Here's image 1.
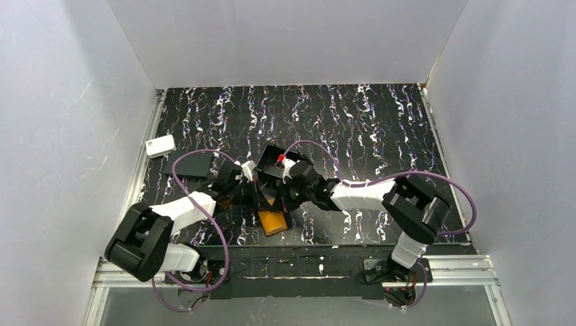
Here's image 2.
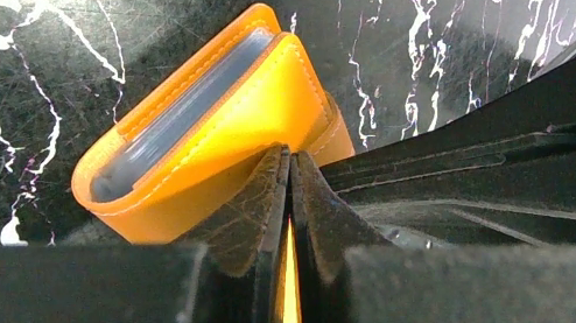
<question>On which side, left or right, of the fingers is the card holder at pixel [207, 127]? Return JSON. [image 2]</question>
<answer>{"estimate": "left"}</answer>
